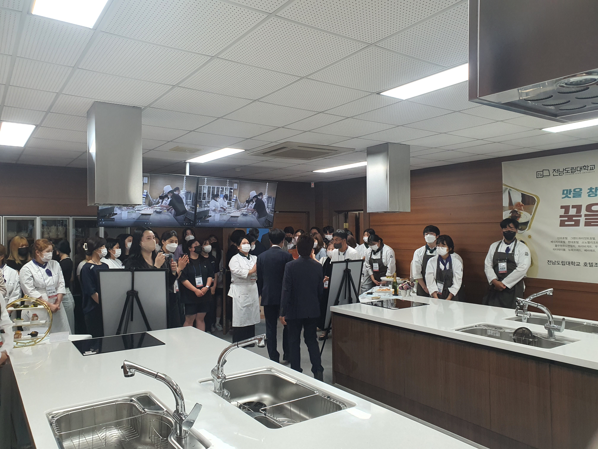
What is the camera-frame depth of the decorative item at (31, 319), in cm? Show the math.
Edge pixels: (29, 297), (29, 346)
Actual size across the view ≈ 38.1 cm
Size in pixels = 346 - 297 = 49 px
Focal length ≈ 450 px
Distance from the camera = focal length * actual size / size in pixels = 450 * 38.1 / 49 = 349.9 cm
